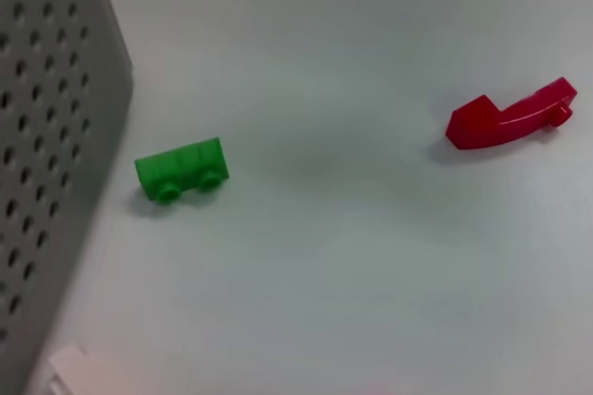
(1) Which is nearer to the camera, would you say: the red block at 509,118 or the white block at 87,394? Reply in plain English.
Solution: The white block, I think.
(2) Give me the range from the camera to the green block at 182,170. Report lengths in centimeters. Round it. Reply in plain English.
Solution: 23cm or so.
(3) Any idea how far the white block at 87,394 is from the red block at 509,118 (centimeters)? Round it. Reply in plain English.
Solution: My estimate is 17cm.
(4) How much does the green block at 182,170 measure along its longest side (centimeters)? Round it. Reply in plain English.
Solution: Best guess, 3cm.
